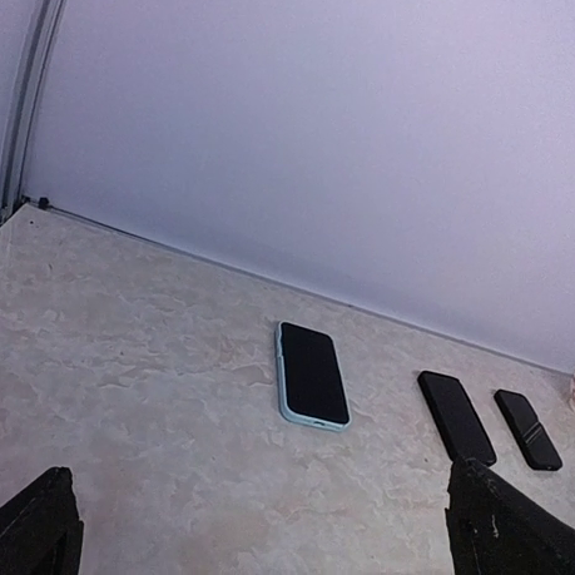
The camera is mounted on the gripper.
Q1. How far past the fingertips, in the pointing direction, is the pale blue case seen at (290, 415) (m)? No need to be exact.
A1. 0.25

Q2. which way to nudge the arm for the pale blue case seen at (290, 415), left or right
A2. right

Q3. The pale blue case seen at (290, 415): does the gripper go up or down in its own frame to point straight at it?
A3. down

